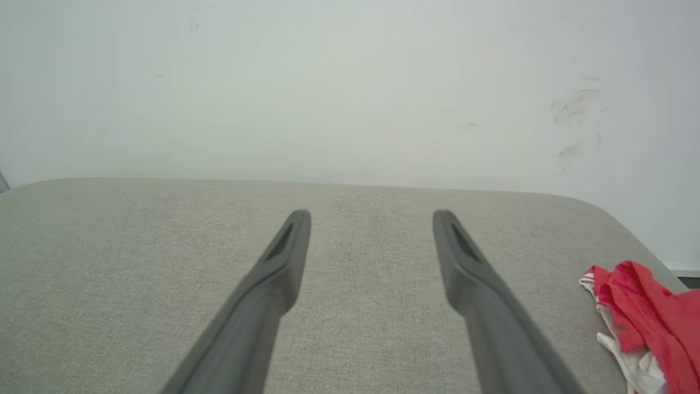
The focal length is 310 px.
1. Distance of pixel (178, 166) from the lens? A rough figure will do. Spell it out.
Seventy-seven centimetres
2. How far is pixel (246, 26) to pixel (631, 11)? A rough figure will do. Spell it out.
Sixty-eight centimetres
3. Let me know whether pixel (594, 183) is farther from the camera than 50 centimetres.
Yep
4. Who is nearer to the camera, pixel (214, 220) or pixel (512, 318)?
Pixel (512, 318)
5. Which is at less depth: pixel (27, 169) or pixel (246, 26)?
Pixel (246, 26)
